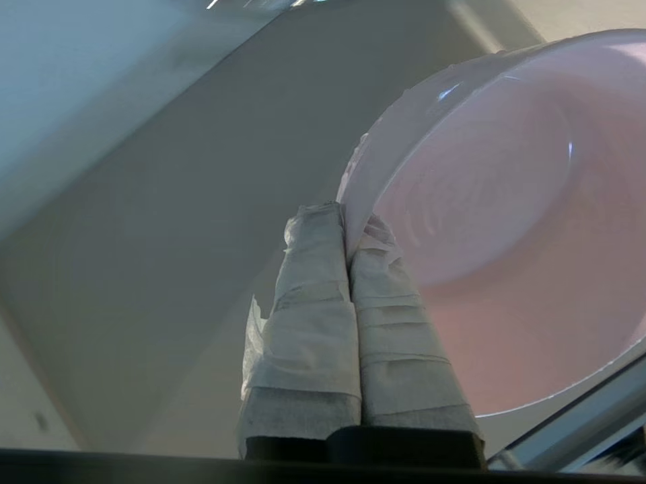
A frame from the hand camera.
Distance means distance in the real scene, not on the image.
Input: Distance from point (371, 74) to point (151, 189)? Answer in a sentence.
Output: Point (151, 189) and point (371, 74) are 31.0 cm apart.
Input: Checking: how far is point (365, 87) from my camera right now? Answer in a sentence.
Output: The distance between the camera and point (365, 87) comes out to 52.5 cm.
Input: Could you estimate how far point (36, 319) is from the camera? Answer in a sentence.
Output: Looking through the camera, point (36, 319) is about 49.9 cm away.
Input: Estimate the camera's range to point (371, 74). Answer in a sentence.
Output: The camera sees point (371, 74) at a depth of 52.5 cm.
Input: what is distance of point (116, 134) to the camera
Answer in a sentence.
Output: Point (116, 134) sits 53.4 cm from the camera.
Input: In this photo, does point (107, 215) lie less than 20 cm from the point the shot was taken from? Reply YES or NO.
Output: NO.
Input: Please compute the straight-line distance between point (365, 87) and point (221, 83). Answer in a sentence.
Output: The real-world distance between point (365, 87) and point (221, 83) is approximately 17.9 cm.
